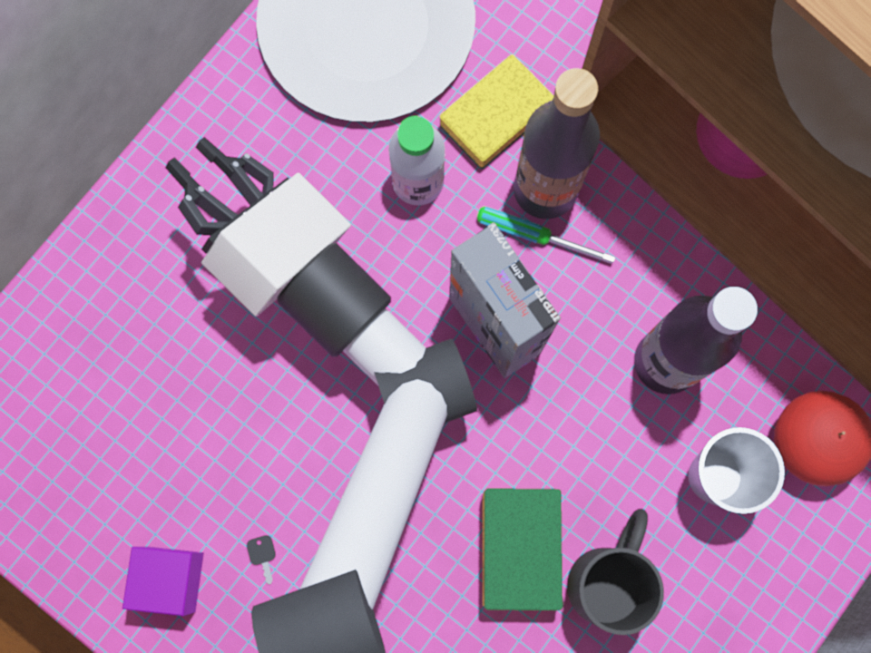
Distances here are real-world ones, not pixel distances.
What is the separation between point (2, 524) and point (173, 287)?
0.836ft

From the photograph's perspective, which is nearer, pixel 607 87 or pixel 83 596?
pixel 83 596

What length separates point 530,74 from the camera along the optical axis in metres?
1.018

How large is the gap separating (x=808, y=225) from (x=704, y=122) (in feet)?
0.441

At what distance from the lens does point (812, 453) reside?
35.87 inches

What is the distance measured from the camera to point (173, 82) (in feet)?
4.370

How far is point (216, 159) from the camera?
920 millimetres

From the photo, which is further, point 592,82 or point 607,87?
point 607,87

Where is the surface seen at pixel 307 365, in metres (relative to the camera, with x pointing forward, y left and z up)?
(0.994, 0.115, -0.035)

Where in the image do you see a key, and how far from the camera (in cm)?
(262,553), 96.0 cm

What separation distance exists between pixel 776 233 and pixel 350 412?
0.418 meters

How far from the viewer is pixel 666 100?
1.032 meters

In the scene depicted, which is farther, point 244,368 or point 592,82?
point 244,368

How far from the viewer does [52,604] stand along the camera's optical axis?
0.955m

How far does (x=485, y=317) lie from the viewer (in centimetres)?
88.2

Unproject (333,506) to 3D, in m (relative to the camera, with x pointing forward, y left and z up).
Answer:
(0.970, 0.089, -0.158)

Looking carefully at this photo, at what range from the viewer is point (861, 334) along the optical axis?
98.9 centimetres

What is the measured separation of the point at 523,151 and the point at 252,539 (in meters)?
0.405
